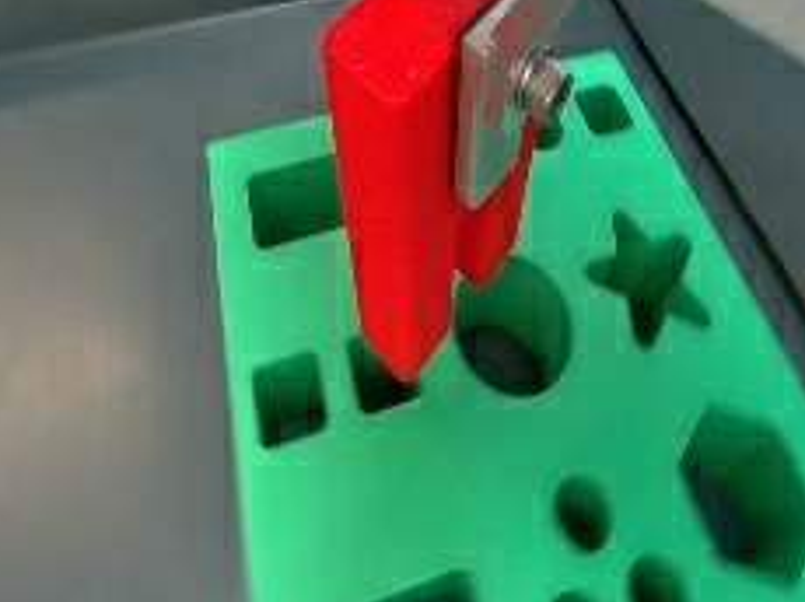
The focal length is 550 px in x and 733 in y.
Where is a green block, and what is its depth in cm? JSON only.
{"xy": [610, 470], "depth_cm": 20.8}
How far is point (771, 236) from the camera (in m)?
0.315
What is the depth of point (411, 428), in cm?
21.1
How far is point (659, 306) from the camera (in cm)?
27.2
